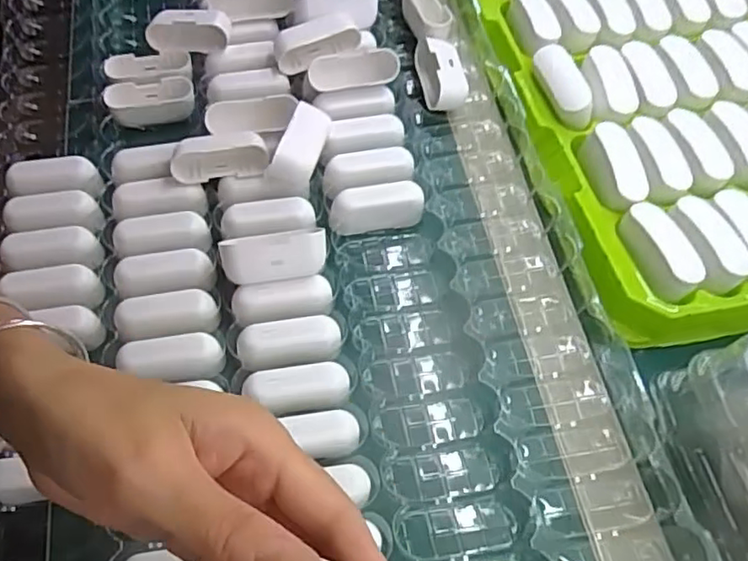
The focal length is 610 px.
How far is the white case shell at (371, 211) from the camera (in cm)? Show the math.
Edges: (328, 215), (425, 201)
Actual size ≈ 6.8 cm
Size in pixels = sqrt((425 - 328)^2 + (215 - 201)^2) = 98 px
Depth = focal length * actual size / size in pixels = 610 * 6.8 / 98 = 42.3 cm
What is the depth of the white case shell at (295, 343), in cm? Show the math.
Edges: (236, 350), (342, 336)
Actual size ≈ 6.6 cm
Size in pixels = sqrt((342 - 236)^2 + (350 - 336)^2) = 107 px
Depth = focal length * actual size / size in pixels = 610 * 6.6 / 107 = 37.6 cm
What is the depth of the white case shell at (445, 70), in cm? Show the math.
Edges: (431, 37), (452, 111)
Actual size ≈ 5.8 cm
Size in pixels = sqrt((452 - 431)^2 + (111 - 37)^2) = 77 px
Depth = focal length * actual size / size in pixels = 610 * 5.8 / 77 = 45.9 cm
